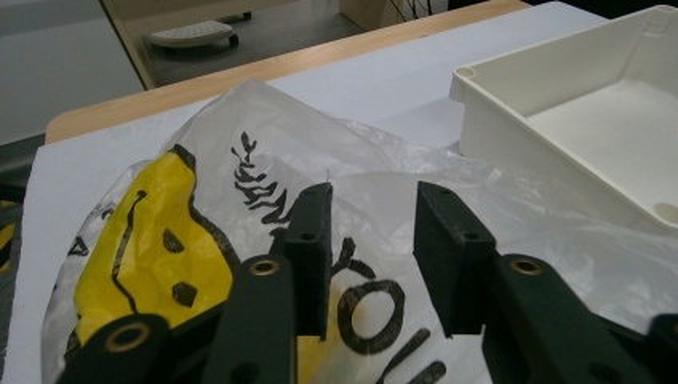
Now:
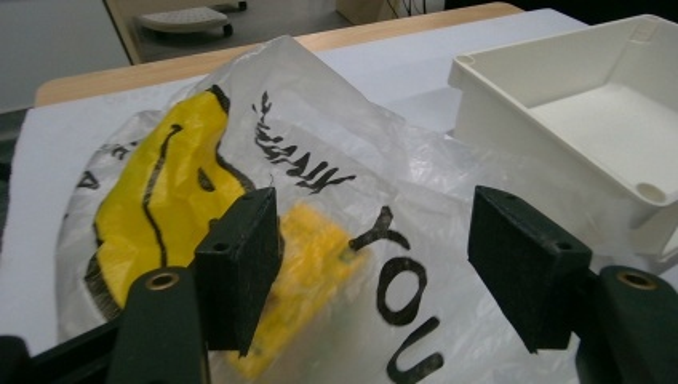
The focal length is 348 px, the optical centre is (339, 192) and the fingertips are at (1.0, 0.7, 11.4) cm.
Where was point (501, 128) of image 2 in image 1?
[505, 143]
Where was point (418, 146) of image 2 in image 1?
[418, 167]
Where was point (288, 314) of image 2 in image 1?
out of view
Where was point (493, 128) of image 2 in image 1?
[497, 142]
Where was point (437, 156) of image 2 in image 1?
[441, 172]
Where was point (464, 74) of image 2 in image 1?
[465, 87]
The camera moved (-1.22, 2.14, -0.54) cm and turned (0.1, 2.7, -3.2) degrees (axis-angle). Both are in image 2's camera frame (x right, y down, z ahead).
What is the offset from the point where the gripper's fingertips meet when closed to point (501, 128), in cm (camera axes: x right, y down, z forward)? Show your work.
Match in image 1: (505, 143)
Lens distortion: small
Corrected for the turn = (505, 143) rotated by (-0.1, -2.7, 3.2) degrees = (488, 153)
Shift in y = 153 - 128 = 25 px
Pixels from centre = 153 - 192 = -39 px
Depth = (focal length × move down - pixels from centre × move ahead) / shift = (348 × 2.14 - (-39) × (-0.54)) / 25 = (744.72 - 21.06) / 25 = 723.66 / 25 = 28.9 cm
Right of the camera = (x - centre x) × depth / focal length = (501 - 339) × 28.9 / 348 = 13.5 cm
Down from the camera = (y - centre y) × depth / focal length = (128 - 192) × 28.9 / 348 = -5.3 cm
From the fingertips = (right, down, depth) - fingertips = (13.5, -5.3, 28.9) - (1.0, 0.7, 11.4) = (12.5, -6.0, 17.5) cm
If I closed now, would that point be between the fingertips? no
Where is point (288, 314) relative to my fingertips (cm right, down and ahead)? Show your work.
Match in image 1: out of view, so can't triangulate
Depth ≈ 11.7 cm
Right of the camera = (x - centre x) × depth / focal length = (288 - 339) × 11.7 / 348 = -1.7 cm
Down from the camera = (y - centre y) × depth / focal length = (314 - 192) × 11.7 / 348 = 4.1 cm
From the fingertips = (right, down, depth) - fingertips = (-1.7, 4.1, 11.7) - (1.0, 0.7, 11.4) = (-2.7, 3.4, 0.3) cm
If I closed now, would that point be between the fingertips? no
